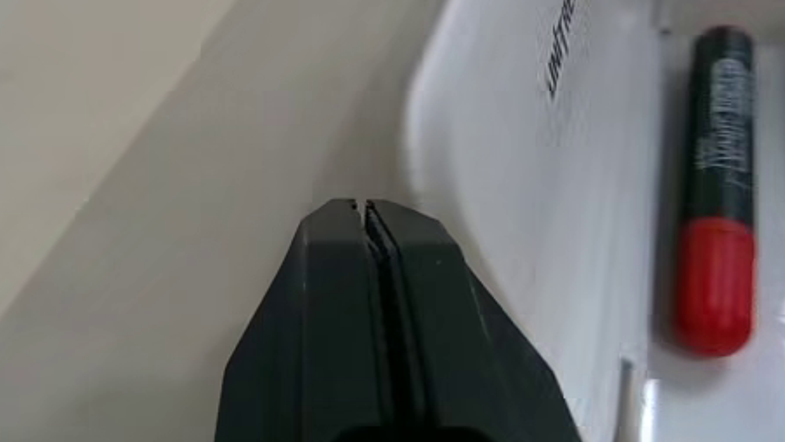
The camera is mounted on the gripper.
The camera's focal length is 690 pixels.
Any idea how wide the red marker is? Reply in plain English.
Measured across, the red marker comes to 0.7 in.
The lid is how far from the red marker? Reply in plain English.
The segment joining the red marker and the lid has a length of 2.3 in.
